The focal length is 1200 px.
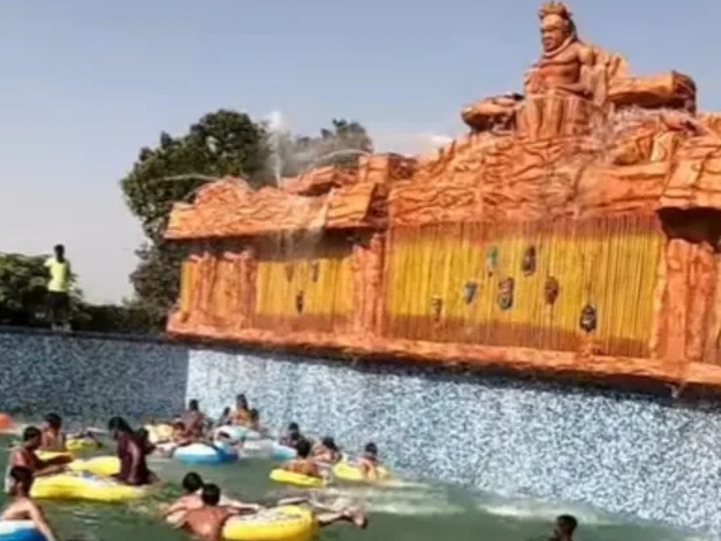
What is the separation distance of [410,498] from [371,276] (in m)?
3.92

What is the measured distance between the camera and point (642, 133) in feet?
41.7

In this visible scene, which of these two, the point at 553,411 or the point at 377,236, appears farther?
the point at 377,236

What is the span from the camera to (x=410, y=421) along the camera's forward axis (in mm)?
14965

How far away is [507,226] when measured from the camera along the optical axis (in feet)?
45.7

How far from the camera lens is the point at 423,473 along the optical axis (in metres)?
14.5

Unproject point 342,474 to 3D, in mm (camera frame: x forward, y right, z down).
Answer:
(13564, -206, 2301)

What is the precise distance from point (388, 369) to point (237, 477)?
263 centimetres

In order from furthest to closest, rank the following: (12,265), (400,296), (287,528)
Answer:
(12,265), (400,296), (287,528)

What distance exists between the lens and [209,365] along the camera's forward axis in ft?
66.2

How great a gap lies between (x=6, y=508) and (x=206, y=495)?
1.66 m

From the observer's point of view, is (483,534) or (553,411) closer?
(483,534)

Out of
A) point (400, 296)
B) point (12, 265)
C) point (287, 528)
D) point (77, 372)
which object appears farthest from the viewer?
point (12, 265)

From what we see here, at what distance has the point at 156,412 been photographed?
67.2 feet

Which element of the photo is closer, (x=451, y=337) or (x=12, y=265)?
(x=451, y=337)

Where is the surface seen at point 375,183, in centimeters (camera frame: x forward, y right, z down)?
(1585, 20, -115)

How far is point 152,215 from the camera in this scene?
32.1 metres

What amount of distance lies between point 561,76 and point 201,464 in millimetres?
6520

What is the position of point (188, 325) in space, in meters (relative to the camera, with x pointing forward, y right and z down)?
(20.71, -2.97, 0.94)

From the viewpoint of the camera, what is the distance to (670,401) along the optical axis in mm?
11716

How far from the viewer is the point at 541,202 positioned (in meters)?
13.5

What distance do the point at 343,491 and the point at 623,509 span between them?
9.60ft

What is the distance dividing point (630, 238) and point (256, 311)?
8.11m
